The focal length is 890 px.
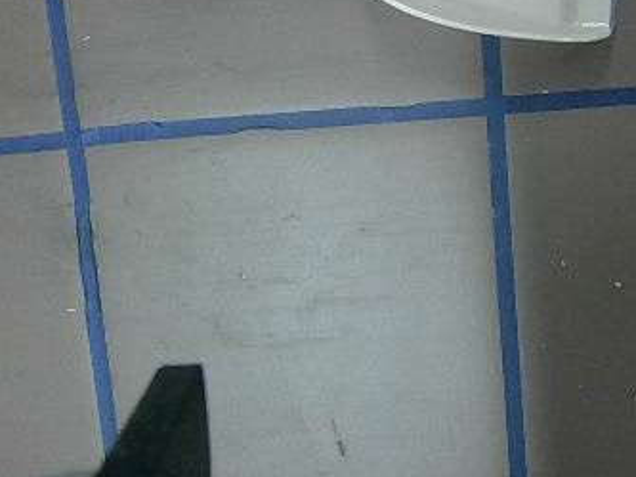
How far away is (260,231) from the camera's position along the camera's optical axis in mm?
513

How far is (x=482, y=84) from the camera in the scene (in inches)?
18.62

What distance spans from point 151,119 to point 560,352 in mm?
264

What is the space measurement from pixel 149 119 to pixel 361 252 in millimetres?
140

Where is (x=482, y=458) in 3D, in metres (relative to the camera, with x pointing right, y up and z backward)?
(0.095, -0.127, -0.523)

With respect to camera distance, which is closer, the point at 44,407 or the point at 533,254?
the point at 533,254

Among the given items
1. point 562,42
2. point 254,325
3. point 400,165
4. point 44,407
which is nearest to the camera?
point 562,42

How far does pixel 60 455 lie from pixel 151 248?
0.14 metres

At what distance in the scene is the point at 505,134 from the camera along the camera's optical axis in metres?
0.48

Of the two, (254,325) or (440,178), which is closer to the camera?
(440,178)

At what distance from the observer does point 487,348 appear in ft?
1.66

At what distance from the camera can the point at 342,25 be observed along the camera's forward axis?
18.82 inches

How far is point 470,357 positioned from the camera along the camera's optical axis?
51.0cm

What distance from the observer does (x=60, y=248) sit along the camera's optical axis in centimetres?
53.6

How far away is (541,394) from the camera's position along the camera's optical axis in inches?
20.00

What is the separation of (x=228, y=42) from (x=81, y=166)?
0.366 ft

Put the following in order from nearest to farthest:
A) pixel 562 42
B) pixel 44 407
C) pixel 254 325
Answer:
1. pixel 562 42
2. pixel 254 325
3. pixel 44 407

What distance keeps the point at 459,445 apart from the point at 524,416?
41mm

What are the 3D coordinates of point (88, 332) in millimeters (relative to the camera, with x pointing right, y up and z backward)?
(-132, -54, -545)

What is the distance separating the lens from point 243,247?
20.34 inches

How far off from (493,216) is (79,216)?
23.6cm

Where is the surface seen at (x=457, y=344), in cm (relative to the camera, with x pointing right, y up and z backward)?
(7.9, -6.0, -50.9)
